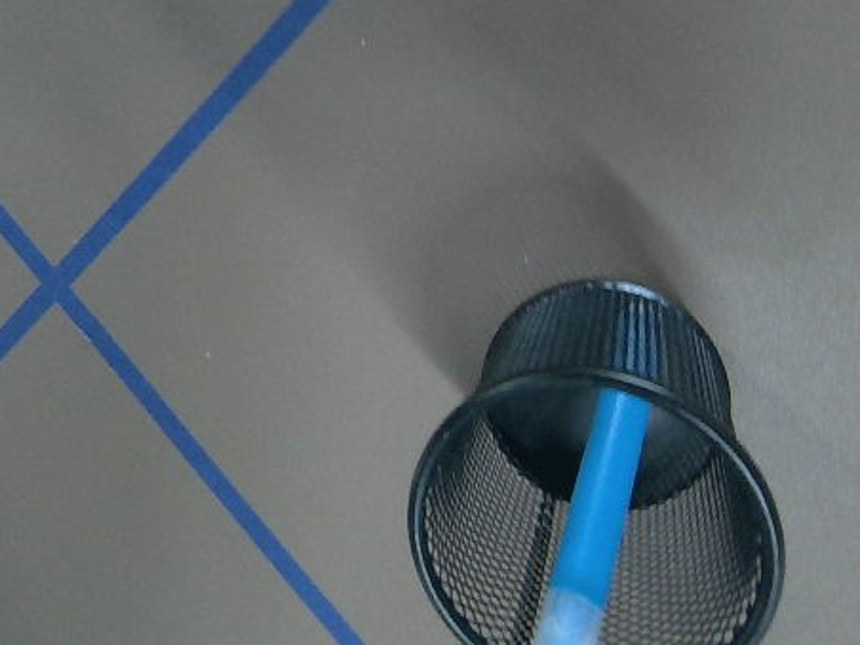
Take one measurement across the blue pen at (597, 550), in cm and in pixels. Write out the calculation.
True size ~ 1.5 cm
Edges: (561, 541), (618, 555)
Size in the image = sqrt((618 - 561)**2 + (555 - 541)**2) = 59 px
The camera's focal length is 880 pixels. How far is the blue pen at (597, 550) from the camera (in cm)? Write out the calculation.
Depth = focal length * true size / size in the image = 880 * 1.5 / 59 = 22.4 cm
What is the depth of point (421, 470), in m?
0.229
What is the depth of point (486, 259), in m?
0.313
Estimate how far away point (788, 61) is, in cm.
27.1
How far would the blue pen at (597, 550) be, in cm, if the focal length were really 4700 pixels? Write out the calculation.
Depth = focal length * true size / size in the image = 4700 * 1.5 / 59 = 119.5 cm
